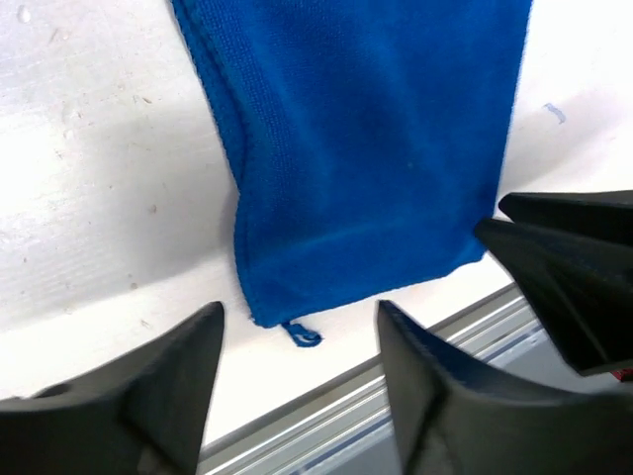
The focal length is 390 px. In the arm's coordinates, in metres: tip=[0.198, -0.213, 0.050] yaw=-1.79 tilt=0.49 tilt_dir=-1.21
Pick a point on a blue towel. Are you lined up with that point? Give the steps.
Blue towel: pixel (361, 111)
Where the gripper would land: (274, 257)
Offset right in the picture ≈ 0.041 m
Offset up in the picture ≈ 0.060 m
Picture right, in the arm's axes = (cos(yaw), sin(yaw)) = (cos(-1.79), sin(-1.79)) = (-0.217, -0.976)
Picture up, in the arm's axes = (-sin(yaw), cos(yaw)) = (0.976, -0.217)
Move = offset right × picture right + offset up × picture up = 0.041 × (-0.217, -0.976) + 0.060 × (0.976, -0.217) = (0.050, -0.053) m
Target = tip + move = (0.198, -0.213) + (0.050, -0.053) = (0.248, -0.266) m
Length of the move = √(0.050² + (-0.053)²) = 0.073 m
Lined up (within 0.02 m)? 0.073 ≥ 0.02, so no
